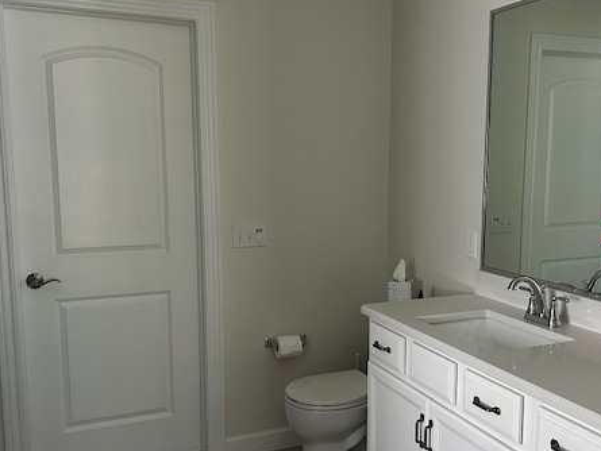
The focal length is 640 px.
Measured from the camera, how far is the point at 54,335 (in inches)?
113

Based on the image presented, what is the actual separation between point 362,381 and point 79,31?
6.39ft

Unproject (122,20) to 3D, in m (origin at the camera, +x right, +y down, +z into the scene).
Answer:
(-0.77, -0.88, 2.86)

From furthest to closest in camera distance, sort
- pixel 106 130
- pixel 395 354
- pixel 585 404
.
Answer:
pixel 106 130
pixel 395 354
pixel 585 404

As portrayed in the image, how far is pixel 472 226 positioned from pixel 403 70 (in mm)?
934

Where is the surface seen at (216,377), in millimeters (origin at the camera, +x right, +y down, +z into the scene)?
(-398, 727, 3081)

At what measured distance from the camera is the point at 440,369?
1996mm

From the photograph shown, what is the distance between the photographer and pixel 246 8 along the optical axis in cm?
298

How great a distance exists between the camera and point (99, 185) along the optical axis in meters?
2.89

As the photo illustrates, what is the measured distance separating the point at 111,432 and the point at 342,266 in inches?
53.3

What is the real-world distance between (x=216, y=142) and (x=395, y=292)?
1067 millimetres

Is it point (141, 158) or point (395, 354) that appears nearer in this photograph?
point (395, 354)

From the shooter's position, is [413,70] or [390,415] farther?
[413,70]

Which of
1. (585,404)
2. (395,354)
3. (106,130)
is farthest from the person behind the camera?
(106,130)

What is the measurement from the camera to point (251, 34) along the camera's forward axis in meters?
3.00

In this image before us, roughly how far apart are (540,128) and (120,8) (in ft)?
5.88

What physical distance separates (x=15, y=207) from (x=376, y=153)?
1.69 meters

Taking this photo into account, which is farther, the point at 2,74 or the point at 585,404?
the point at 2,74

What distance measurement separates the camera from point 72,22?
2.79 meters

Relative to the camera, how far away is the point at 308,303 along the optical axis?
10.6 feet

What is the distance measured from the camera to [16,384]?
278cm

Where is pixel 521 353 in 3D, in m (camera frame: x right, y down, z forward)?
(0.65, 0.38, 1.85)

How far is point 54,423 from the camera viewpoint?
2918 millimetres
